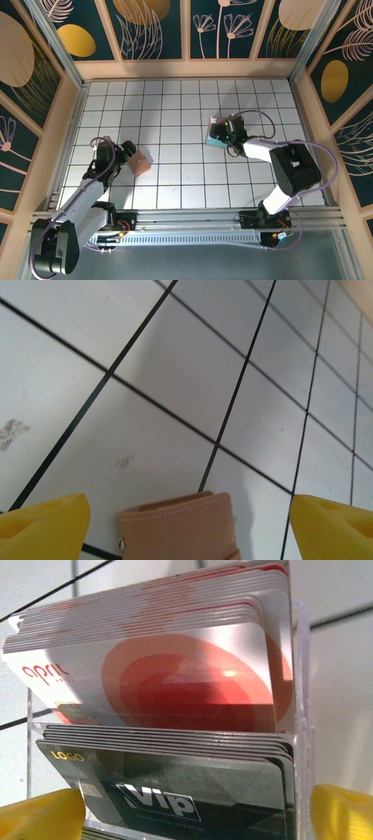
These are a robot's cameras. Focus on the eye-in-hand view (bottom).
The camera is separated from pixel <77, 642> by 7.5 cm.
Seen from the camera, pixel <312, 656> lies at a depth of 12.1 cm.
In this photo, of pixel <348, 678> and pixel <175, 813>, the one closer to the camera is pixel <175, 813>.
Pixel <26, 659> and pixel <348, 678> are 12.5 cm apart.
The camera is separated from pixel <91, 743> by 8.0 cm.
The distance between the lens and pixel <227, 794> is 6.9 cm.
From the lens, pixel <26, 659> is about 8.5 cm away.
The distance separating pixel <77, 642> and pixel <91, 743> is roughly 3.0 cm.
